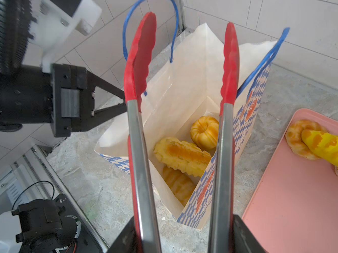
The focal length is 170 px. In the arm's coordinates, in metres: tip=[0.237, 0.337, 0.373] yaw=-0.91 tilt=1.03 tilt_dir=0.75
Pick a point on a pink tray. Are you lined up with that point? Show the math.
Pink tray: pixel (319, 214)
Going straight down, the gripper lands at: (205, 237)
Offset right in the image ≈ 0.257 m
Offset up in the image ≈ 0.039 m
Image right, in the arm's axes = (cos(yaw), sin(yaw)) = (cos(-0.91), sin(-0.91)) = (0.614, -0.790)
Image up, in the arm's axes = (-sin(yaw), cos(yaw)) = (0.790, 0.614)
Move = offset right × image right + offset up × image up = 0.257 × (0.614, -0.790) + 0.039 × (0.790, 0.614) = (0.189, -0.179) m
New position = tip + move = (0.237, 0.337) + (0.189, -0.179) = (0.426, 0.158) m
Distance to move = √(0.189² + (-0.179)²) = 0.260 m
Lined up (within 0.02 m)? 0.260 ≥ 0.02, so no
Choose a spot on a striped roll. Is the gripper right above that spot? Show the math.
Striped roll: pixel (178, 184)
Going straight down, the gripper lands at: (205, 237)
Offset right in the image ≈ -0.052 m
Offset up in the image ≈ 0.096 m
Image right, in the arm's axes = (cos(yaw), sin(yaw)) = (cos(-0.91), sin(-0.91)) = (0.614, -0.790)
Image up, in the arm's axes = (-sin(yaw), cos(yaw)) = (0.790, 0.614)
Move = offset right × image right + offset up × image up = -0.052 × (0.614, -0.790) + 0.096 × (0.790, 0.614) = (0.044, 0.100) m
New position = tip + move = (0.237, 0.337) + (0.044, 0.100) = (0.281, 0.437) m
Distance to move = √(0.044² + 0.100²) = 0.109 m
Lined up (within 0.02 m)? 0.109 ≥ 0.02, so no
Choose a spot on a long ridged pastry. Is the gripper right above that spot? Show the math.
Long ridged pastry: pixel (181, 155)
Going straight down, the gripper lands at: (205, 237)
Offset right in the image ≈ -0.038 m
Offset up in the image ≈ 0.140 m
Image right, in the arm's axes = (cos(yaw), sin(yaw)) = (cos(-0.91), sin(-0.91)) = (0.614, -0.790)
Image up, in the arm's axes = (-sin(yaw), cos(yaw)) = (0.790, 0.614)
Move = offset right × image right + offset up × image up = -0.038 × (0.614, -0.790) + 0.140 × (0.790, 0.614) = (0.087, 0.116) m
New position = tip + move = (0.237, 0.337) + (0.087, 0.116) = (0.324, 0.453) m
Distance to move = √(0.087² + 0.116²) = 0.145 m
Lined up (within 0.02 m)? 0.145 ≥ 0.02, so no
